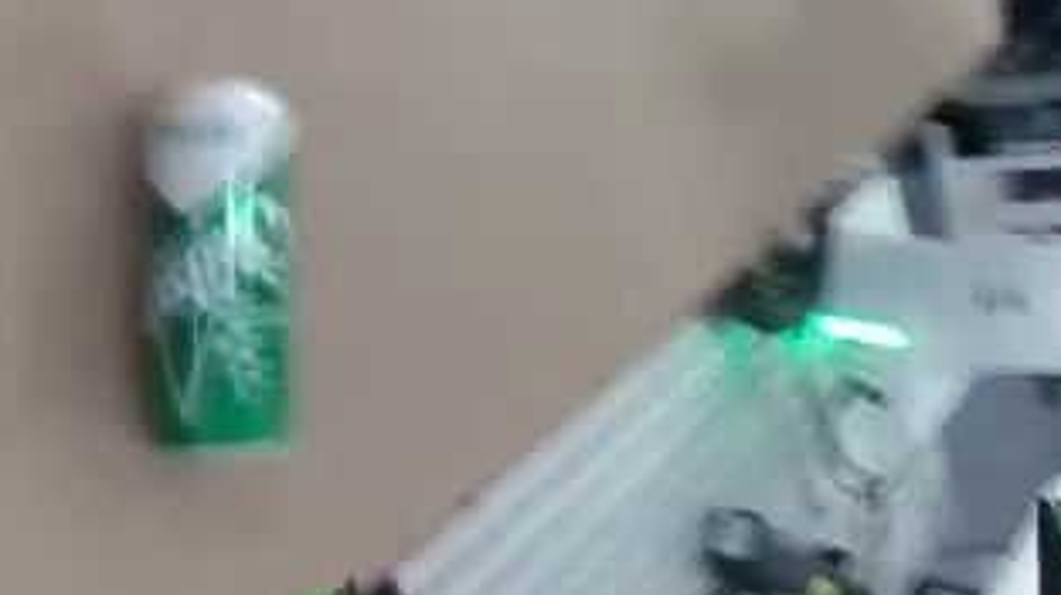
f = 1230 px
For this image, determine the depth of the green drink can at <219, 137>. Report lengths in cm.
I'd say 41.2 centimeters.
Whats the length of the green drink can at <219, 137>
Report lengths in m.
Maybe 0.131 meters.
